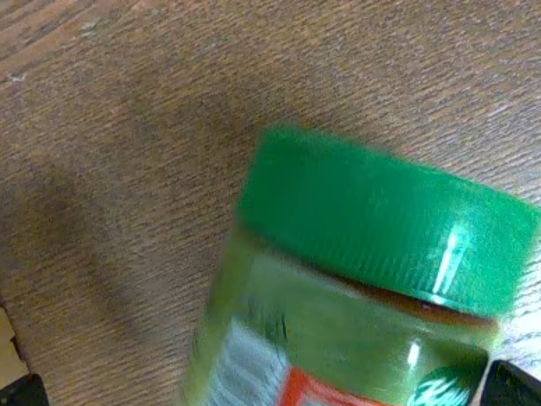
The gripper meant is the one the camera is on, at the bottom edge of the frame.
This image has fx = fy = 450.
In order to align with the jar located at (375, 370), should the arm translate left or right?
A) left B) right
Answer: B
